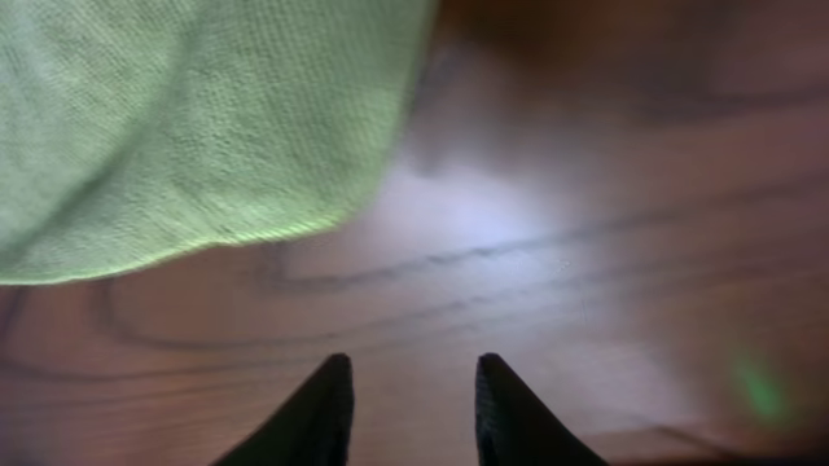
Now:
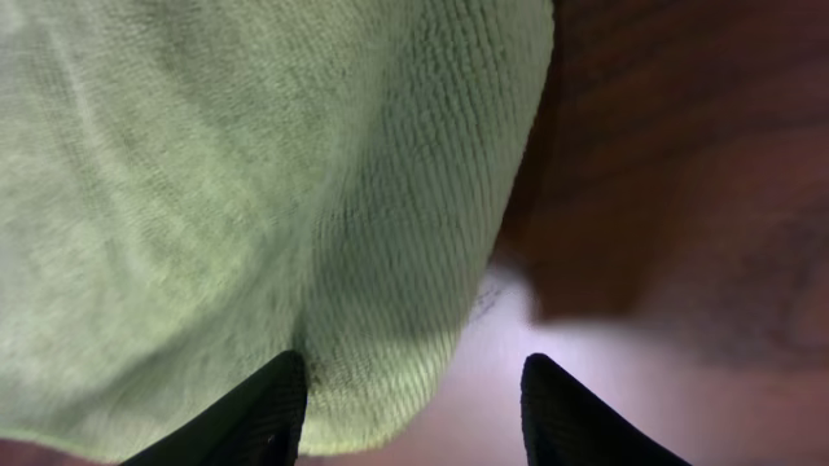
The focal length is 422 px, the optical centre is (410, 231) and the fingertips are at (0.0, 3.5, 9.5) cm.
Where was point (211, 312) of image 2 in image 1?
[142, 123]
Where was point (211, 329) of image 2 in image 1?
[143, 140]
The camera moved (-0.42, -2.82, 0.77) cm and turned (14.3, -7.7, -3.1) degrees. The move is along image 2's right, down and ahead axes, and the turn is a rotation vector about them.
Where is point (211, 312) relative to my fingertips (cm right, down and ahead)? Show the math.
Match in image 1: (142, 123)
Lens distortion: small
Without the rotation = (142, 123) rotated by (-14.3, 7.7, 3.1) degrees = (226, 223)
Parallax in y = 223 - 312 = -89 px
Pixels from centre = 223 - 231 = -8 px
Depth = (focal length · move down - pixels from centre · move ahead) / parallax = (422 · (-2.82) - (-8) · 0.77) / (-89) = (-1190.04 - (-6.16)) / (-89) = -1183.88 / (-89) = 13.3 cm
Right of the camera = (x - centre x) · depth / focal length = (211 - 410) · 13.3 / 422 = -6.3 cm
Down from the camera = (y - centre y) · depth / focal length = (312 - 231) · 13.3 / 422 = 2.6 cm
Offset = (right, down, depth) - fingertips = (-6.3, 2.6, 13.3) - (0.0, 3.5, 9.5) = (-6.3, -0.9, 3.8) cm
Would closing now pinch that exact spot? no
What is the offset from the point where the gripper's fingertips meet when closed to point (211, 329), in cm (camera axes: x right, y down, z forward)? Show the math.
Match in image 1: (143, 140)
Lens distortion: small
Without the rotation = (143, 140) rotated by (-14.3, 7.7, 3.1) degrees = (224, 238)
Parallax in y = 238 - 329 = -91 px
Pixels from centre = 238 - 231 = 7 px
Depth = (focal length · move down - pixels from centre · move ahead) / parallax = (422 · (-2.82) - 7 · 0.77) / (-91) = (-1190.04 - 5.39) / (-91) = -1195.43 / (-91) = 13.1 cm
Right of the camera = (x - centre x) · depth / focal length = (211 - 410) · 13.1 / 422 = -6.2 cm
Down from the camera = (y - centre y) · depth / focal length = (329 - 231) · 13.1 / 422 = 3.0 cm
Offset = (right, down, depth) - fingertips = (-6.2, 3.0, 13.1) - (0.0, 3.5, 9.5) = (-6.2, -0.5, 3.6) cm
Would closing now pinch that exact spot? no
